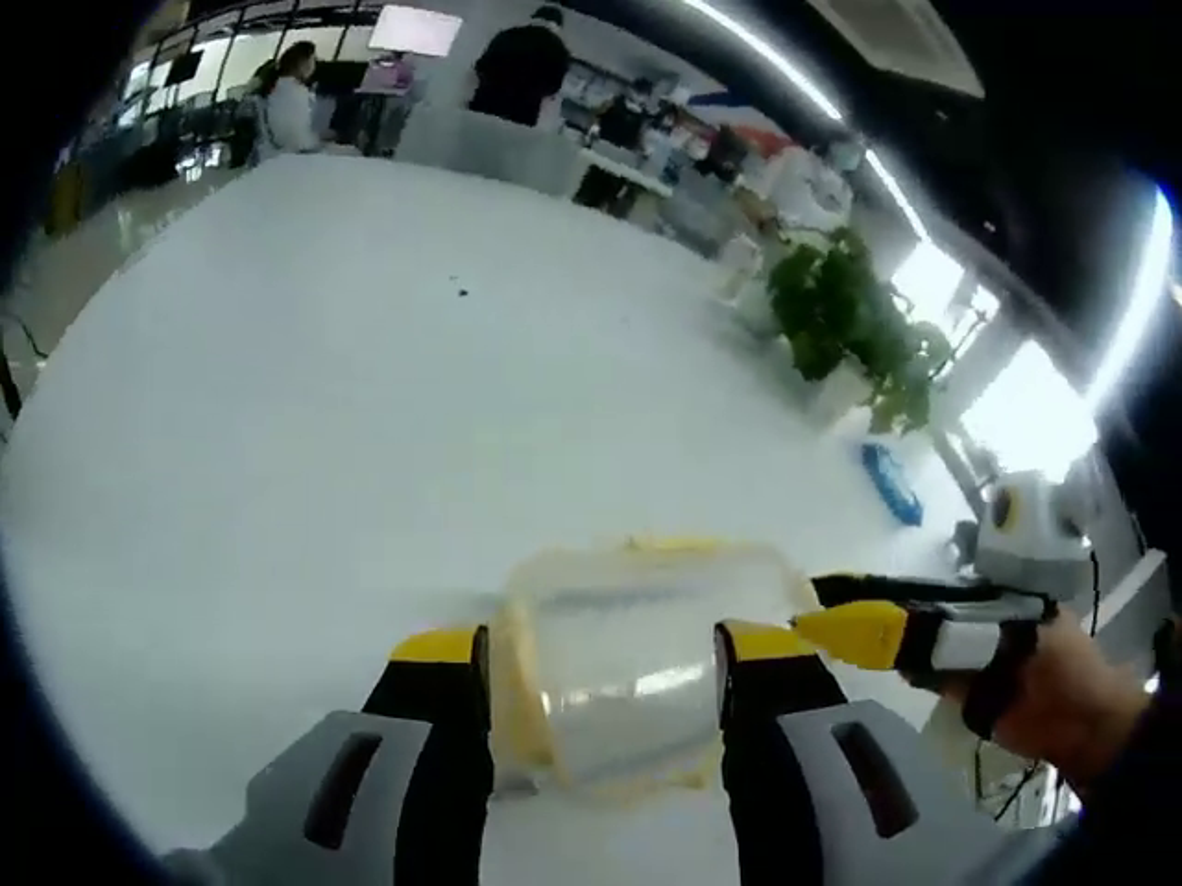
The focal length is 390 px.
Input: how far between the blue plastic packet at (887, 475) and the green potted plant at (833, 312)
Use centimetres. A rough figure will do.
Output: 30
